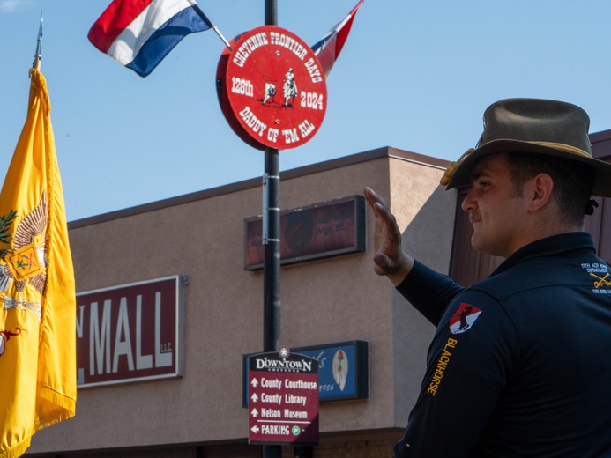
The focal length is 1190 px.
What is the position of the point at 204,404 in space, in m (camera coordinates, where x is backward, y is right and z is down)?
(-18.45, -1.57, 2.73)

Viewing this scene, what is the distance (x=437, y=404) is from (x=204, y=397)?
16262 millimetres

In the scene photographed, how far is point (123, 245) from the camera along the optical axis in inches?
782

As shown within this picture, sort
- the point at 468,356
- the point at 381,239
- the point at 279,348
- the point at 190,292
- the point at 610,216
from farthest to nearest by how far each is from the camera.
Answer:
the point at 190,292
the point at 610,216
the point at 279,348
the point at 381,239
the point at 468,356

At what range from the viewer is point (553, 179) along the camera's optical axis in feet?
9.10

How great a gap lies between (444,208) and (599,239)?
2.82 meters

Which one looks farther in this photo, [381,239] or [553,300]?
[381,239]

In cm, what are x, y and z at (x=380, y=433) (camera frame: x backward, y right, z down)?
(-1711, 107, 293)

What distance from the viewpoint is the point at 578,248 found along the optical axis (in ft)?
9.01

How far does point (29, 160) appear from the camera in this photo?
8.90 meters

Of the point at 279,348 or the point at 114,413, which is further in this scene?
the point at 114,413

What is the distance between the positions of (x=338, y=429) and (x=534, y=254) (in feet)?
47.2

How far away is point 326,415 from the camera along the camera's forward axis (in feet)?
55.7

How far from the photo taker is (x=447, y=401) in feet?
8.11

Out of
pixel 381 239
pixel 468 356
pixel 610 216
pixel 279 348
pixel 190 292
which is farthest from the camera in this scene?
pixel 190 292

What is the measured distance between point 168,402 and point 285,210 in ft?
12.5

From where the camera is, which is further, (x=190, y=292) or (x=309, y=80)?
(x=190, y=292)

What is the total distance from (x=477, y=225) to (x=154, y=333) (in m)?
16.5

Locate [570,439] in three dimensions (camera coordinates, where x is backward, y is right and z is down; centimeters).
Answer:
(-253, 55, 44)

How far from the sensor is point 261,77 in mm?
10816

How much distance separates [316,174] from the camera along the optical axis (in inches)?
683

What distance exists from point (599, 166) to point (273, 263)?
7.22 metres

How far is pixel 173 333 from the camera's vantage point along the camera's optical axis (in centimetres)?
1875
